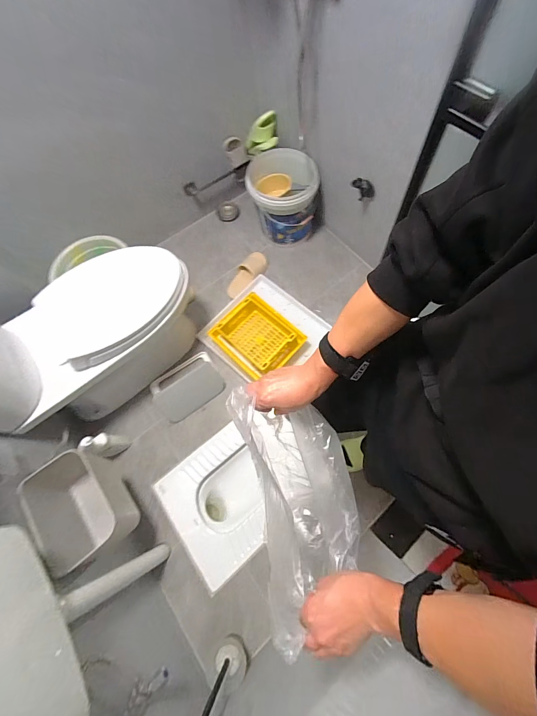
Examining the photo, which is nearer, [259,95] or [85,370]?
[85,370]

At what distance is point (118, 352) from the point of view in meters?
1.026

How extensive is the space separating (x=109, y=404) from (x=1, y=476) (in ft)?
1.560

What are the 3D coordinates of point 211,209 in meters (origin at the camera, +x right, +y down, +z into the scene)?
(-0.281, -0.778, 1.558)

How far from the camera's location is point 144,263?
1120 millimetres

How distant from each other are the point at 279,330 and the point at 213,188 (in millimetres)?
789

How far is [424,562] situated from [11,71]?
6.686 ft

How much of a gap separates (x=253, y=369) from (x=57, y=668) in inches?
33.88

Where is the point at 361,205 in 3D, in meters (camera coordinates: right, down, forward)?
(0.377, -0.624, 1.160)

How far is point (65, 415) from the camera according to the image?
4.230ft

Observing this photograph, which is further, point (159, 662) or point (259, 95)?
point (259, 95)

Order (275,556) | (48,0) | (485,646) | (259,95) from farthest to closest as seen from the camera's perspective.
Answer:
(259,95), (48,0), (275,556), (485,646)

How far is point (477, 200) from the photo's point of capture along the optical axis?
0.223 m

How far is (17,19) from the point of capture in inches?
31.92

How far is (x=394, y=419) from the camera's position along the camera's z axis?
488 millimetres

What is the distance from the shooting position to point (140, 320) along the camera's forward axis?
1124 millimetres

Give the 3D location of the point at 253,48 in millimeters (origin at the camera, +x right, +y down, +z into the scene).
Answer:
(-53, -1095, 961)

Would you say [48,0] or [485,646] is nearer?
[485,646]

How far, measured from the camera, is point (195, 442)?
1332mm

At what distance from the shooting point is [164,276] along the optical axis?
1.125 metres

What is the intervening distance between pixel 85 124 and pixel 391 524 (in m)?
1.811

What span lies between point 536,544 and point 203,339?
124.1 cm

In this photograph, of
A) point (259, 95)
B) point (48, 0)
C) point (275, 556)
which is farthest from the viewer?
point (259, 95)
